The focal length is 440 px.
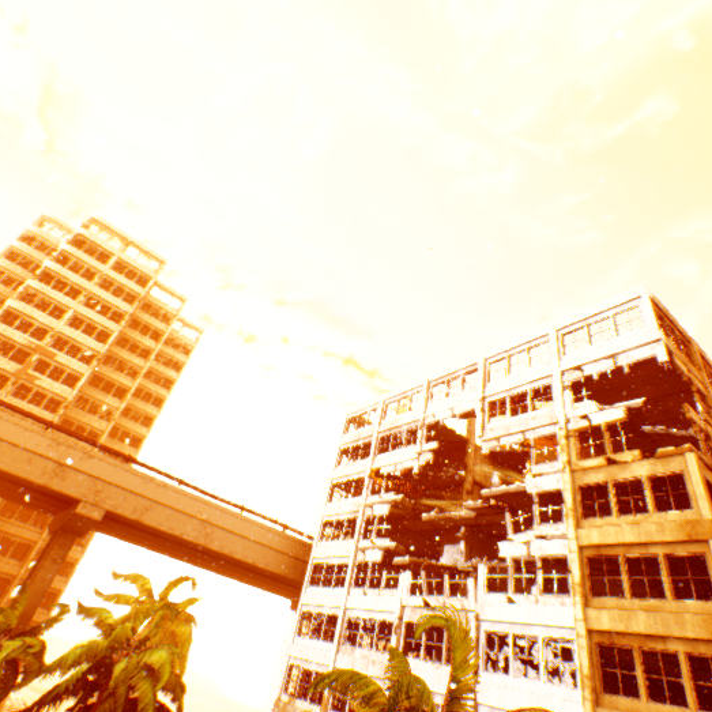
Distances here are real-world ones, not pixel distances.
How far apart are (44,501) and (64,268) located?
28245 millimetres

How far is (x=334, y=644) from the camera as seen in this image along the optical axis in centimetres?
2687

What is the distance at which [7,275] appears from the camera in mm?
50210

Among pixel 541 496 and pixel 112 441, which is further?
pixel 112 441

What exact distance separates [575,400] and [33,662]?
31369mm

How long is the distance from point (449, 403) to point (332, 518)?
503 inches

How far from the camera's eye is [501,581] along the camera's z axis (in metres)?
28.1

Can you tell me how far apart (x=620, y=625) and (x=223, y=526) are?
25123 mm

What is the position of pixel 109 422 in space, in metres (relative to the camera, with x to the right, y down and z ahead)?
(-28.65, 7.56, 50.38)

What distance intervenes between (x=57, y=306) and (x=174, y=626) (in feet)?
116

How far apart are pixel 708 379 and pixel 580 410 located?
895 cm

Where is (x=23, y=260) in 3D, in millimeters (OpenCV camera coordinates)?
(-40999, -11921, 52229)

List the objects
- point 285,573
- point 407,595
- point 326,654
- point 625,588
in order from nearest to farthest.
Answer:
point 625,588 < point 407,595 < point 326,654 < point 285,573

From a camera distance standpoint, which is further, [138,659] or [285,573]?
[285,573]

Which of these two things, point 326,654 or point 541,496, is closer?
point 541,496

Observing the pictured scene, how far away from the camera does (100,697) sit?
2172 centimetres

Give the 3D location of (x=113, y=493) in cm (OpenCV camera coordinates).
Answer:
(-1596, 893, 2879)

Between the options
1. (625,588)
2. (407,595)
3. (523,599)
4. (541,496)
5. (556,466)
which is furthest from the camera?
(407,595)

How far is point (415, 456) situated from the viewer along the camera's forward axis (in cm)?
2982

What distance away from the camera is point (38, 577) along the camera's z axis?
91.8 ft

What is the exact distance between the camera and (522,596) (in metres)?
19.9

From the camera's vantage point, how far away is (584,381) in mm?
25000

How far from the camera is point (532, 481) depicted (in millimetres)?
22192
